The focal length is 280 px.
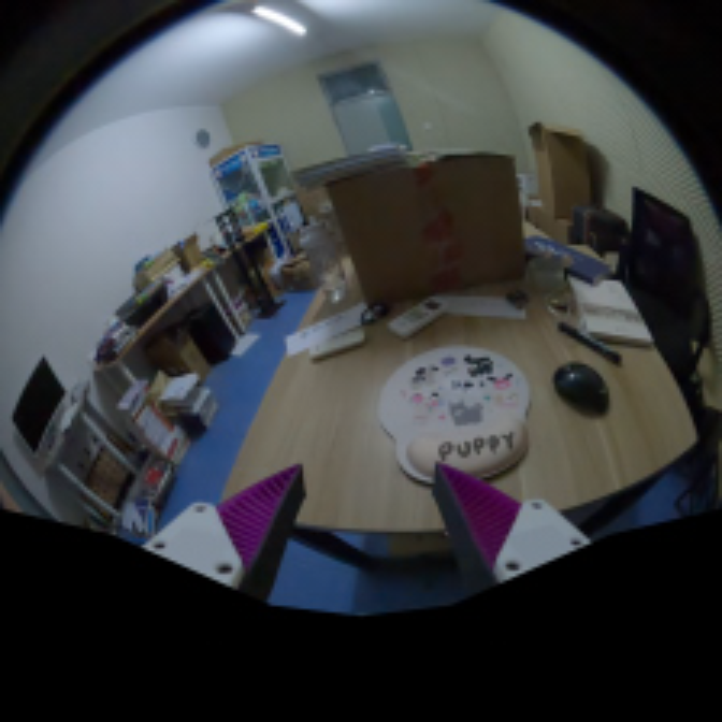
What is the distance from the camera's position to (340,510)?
0.317 m

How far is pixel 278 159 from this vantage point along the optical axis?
2906mm

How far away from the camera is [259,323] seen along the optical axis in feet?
8.373

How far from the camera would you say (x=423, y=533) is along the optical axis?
273 millimetres

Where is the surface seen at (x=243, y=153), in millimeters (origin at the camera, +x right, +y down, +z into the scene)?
(-1361, -2385, 2351)

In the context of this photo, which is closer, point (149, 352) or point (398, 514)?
point (398, 514)

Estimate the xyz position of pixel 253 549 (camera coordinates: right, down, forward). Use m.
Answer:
(-0.037, 0.065, 0.075)

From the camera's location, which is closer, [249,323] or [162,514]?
[162,514]

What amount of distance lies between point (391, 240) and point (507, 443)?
0.456m

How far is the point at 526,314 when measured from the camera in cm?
49.7

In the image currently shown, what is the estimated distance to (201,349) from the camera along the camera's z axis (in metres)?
2.137

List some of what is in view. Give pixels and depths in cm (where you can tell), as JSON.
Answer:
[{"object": "large cardboard box", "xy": [423, 227], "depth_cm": 53.7}, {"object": "dark monitor", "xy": [668, 272]}, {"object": "wooden table", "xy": [340, 404], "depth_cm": 46.3}, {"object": "dark mouse", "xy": [581, 385], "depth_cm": 30.4}]

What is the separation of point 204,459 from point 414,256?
1555mm

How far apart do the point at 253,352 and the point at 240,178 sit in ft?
7.299

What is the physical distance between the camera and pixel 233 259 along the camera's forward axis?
237.3cm

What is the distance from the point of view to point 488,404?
14.59 inches

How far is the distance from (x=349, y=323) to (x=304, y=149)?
12.013ft

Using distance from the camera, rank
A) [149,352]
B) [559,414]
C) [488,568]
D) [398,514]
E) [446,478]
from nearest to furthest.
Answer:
[488,568] → [446,478] → [398,514] → [559,414] → [149,352]
